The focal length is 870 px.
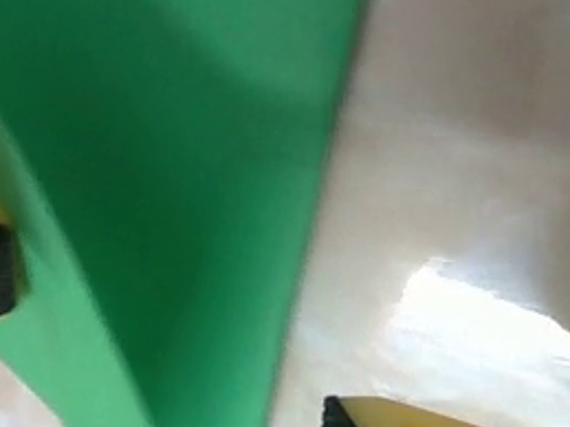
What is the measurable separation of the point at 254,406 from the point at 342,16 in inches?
2.65

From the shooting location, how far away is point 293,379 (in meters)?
0.139

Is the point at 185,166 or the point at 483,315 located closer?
the point at 483,315

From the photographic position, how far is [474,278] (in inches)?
4.44

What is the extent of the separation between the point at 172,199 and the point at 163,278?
0.048ft

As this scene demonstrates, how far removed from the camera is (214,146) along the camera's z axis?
0.434 feet

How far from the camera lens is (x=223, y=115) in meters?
0.130

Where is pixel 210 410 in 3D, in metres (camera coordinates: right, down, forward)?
(-0.013, 0.033, 0.151)

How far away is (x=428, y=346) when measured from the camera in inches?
4.76

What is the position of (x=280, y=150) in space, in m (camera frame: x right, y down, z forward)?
(-0.001, -0.009, 0.125)

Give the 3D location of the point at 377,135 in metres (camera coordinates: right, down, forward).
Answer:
(0.012, -0.010, 0.114)

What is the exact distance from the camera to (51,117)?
155mm

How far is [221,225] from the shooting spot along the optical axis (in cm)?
13.6

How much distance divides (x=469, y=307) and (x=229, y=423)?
54mm

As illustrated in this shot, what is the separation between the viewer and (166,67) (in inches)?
5.27

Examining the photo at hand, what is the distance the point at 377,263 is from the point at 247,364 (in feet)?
0.110

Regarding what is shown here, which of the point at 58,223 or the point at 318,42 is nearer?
the point at 318,42

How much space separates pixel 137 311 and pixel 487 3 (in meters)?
0.082

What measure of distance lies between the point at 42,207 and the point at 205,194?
0.032m

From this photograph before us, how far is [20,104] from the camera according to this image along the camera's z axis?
15.9 cm
